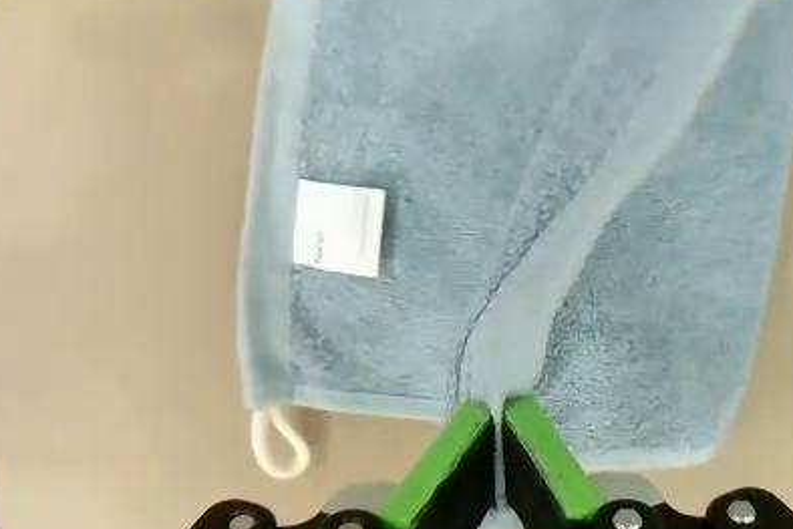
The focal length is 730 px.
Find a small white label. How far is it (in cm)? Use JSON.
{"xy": [337, 218], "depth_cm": 25.6}
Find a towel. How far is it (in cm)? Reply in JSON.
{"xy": [538, 27], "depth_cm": 24.6}
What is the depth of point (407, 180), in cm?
25.3
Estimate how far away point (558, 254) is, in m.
0.25
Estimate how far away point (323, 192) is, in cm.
25.5
